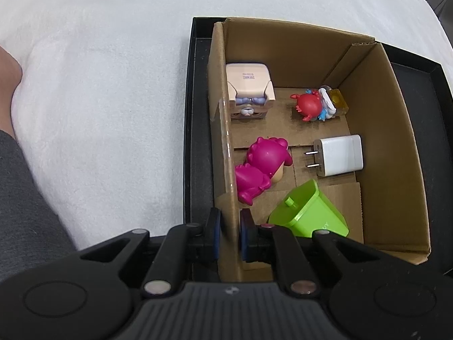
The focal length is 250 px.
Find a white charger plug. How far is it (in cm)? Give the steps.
Position in the image: (336, 155)
Edges: (332, 137), (336, 174)
Size in pixels = √((336 - 332)² + (174 - 137)²) = 37 px
Real size ≈ 3.6 cm
Depth = focal length × real size / size in pixels = 250 × 3.6 / 37 = 24.3 cm
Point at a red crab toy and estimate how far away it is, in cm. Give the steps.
Position in the image: (309, 102)
Edges: (303, 94), (312, 119)
Size in pixels = √((312 - 303)² + (119 - 94)²) = 27 px
Real size ≈ 2.6 cm
Depth = focal length × real size / size in pixels = 250 × 2.6 / 27 = 24.1 cm
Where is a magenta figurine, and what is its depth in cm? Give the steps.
Position in the image: (267, 157)
Edges: (246, 158), (277, 181)
Size in pixels = √((277 - 246)² + (181 - 158)²) = 39 px
Real size ≈ 3.5 cm
Depth = focal length × real size / size in pixels = 250 × 3.5 / 39 = 22.4 cm
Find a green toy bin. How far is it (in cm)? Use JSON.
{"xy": [305, 211], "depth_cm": 17.8}
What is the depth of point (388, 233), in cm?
19.2
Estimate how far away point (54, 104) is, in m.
0.25
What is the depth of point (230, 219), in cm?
14.3
